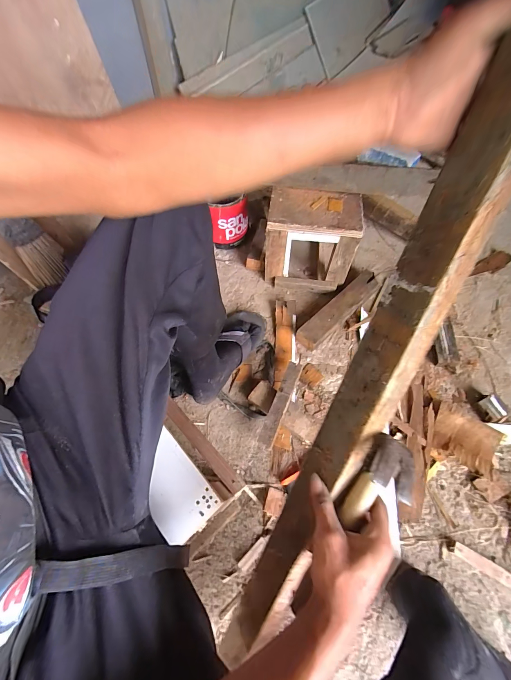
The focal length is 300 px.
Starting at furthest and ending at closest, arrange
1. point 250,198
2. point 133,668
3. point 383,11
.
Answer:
1. point 383,11
2. point 250,198
3. point 133,668

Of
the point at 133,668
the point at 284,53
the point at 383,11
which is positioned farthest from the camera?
the point at 383,11

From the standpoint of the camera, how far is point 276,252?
2.577 ft

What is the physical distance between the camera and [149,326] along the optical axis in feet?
1.20

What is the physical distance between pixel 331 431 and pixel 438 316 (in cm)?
17.3

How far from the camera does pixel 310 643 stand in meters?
0.26

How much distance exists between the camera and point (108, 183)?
25.2 centimetres

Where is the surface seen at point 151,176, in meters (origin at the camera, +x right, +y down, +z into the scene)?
(-0.091, -0.144, 0.266)

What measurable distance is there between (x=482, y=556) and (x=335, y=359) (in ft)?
1.58

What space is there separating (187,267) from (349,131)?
0.23m

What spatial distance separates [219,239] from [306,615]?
2.810 feet

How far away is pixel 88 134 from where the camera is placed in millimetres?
233

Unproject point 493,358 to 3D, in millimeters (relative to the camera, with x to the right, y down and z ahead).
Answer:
(610, 49, 780)

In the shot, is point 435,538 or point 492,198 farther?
point 435,538

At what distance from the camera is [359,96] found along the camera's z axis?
0.27m

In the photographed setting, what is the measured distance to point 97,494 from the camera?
0.32m

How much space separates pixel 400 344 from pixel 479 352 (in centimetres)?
64.5

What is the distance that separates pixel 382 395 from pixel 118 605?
32.3cm

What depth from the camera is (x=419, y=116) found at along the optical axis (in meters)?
0.28

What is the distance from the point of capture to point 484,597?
22.75 inches

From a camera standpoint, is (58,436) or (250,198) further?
(250,198)

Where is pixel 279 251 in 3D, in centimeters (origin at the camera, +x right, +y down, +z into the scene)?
(6.1, -22.9, 78.4)
